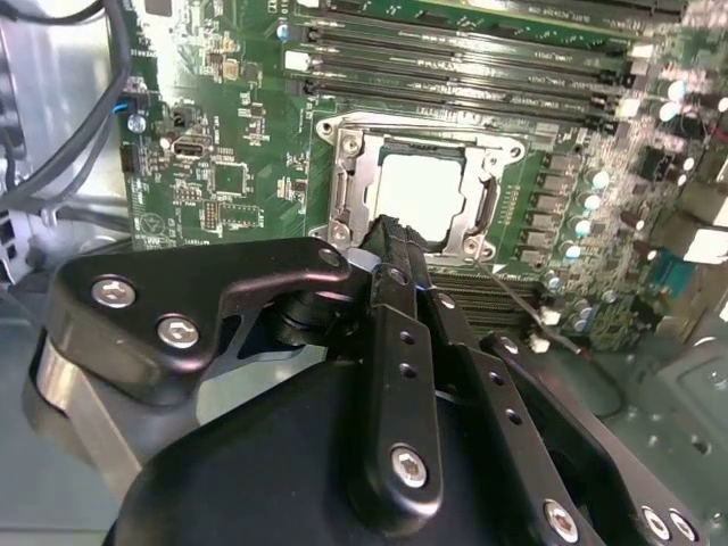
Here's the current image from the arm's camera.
Q: I want to know how far the cpu cover at <344, 183> is from the camera.
A: 0.221 m
Q: Estimate the distance between the camera and the point at <472, 290>.
A: 0.259 m
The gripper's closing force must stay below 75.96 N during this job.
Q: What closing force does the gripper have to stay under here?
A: 75.96 N
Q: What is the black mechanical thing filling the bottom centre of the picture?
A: A robot hand
Q: Please report the distance between the lens and the point at <554, 333>.
A: 0.260 m
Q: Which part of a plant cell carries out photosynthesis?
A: The chloroplast
Q: What's the depth of the point at <565, 311> in this frame?
A: 0.272 m
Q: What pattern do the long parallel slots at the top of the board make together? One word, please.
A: Stripes
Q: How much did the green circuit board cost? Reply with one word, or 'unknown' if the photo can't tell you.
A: Unknown
